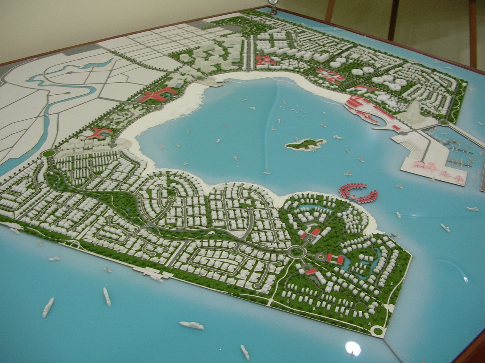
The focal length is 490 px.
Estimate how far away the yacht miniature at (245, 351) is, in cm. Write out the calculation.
Edges: (241, 344), (249, 359)
Real span ≈ 3.6 cm
Span in pixels = √((249 - 241)² + (359 - 344)²) = 17 px
Distance from the camera = focal length × real span / span in pixels = 490 × 3.6 / 17 = 103.8 cm
